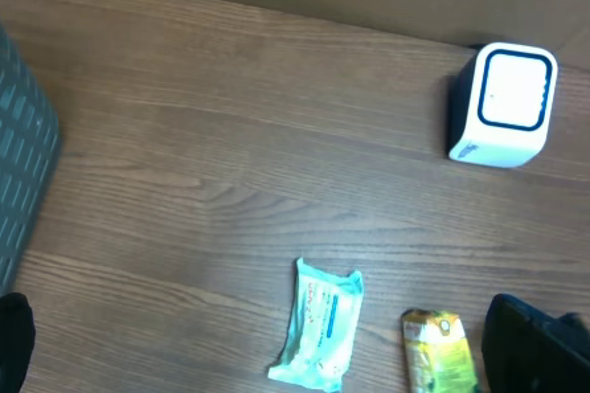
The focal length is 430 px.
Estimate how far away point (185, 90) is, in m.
0.551
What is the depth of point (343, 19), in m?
0.580
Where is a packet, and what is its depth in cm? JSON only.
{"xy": [311, 365], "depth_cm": 43.0}
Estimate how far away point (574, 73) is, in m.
0.562
